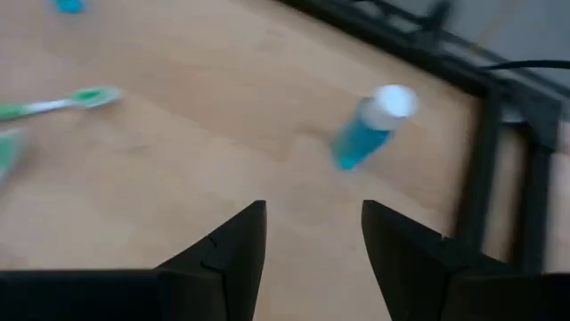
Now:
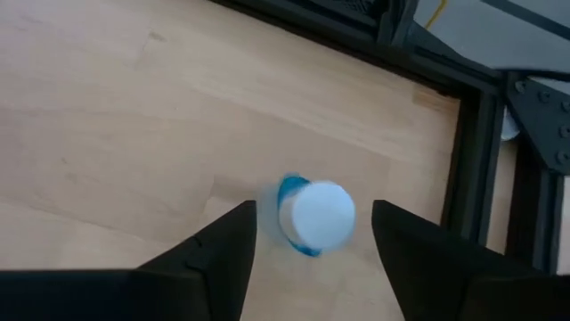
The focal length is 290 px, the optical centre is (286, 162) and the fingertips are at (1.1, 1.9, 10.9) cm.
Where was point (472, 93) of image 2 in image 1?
[484, 91]
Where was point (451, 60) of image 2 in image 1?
[469, 66]
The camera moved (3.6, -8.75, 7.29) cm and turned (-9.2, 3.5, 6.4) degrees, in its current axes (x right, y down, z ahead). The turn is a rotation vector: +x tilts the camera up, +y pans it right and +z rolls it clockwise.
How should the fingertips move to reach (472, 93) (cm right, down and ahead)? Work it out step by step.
Same point in image 1: (484, 91)
Lens distortion: small
Without the rotation = (484, 91) rotated by (9.2, -3.5, -6.4) degrees = (458, 21)
Parallax in y = 21 − 93 = -72 px
Pixels from centre = 21 − 162 = -141 px
Depth = (focal length × move down − pixels from centre × move ahead) ÷ parallax = (290 × (-8.75) − (-141) × 7.29) ÷ (-72) = (-2537.5 − (-1027.89)) ÷ (-72) = -1509.61 ÷ (-72) = 21.0 cm
Right of the camera ≈ 13.6 cm
Down from the camera ≈ -5.1 cm
Offset = (right, down, depth) − fingertips = (13.6, -5.1, 21.0) − (1.1, 1.9, 10.9) = (12.5, -7.0, 10.1) cm
Between the fingers? no
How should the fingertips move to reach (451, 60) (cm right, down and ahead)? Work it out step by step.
Same point in image 1: (469, 66)
Lens distortion: small
Without the rotation = (469, 66) rotated by (9.2, -3.5, -6.4) degrees = (443, -5)
Parallax in y = -5 − 60 = -65 px
Pixels from centre = -5 − 162 = -167 px
Depth = (focal length × move down − pixels from centre × move ahead) ÷ parallax = (290 × (-8.75) − (-167) × 7.29) ÷ (-65) = (-2537.5 − (-1217.43)) ÷ (-65) = -1320.07 ÷ (-65) = 20.3 cm
Right of the camera ≈ 11.7 cm
Down from the camera ≈ -7.2 cm
Offset = (right, down, depth) − fingertips = (11.7, -7.2, 20.3) − (1.1, 1.9, 10.9) = (10.6, -9.1, 9.4) cm
Between the fingers? no
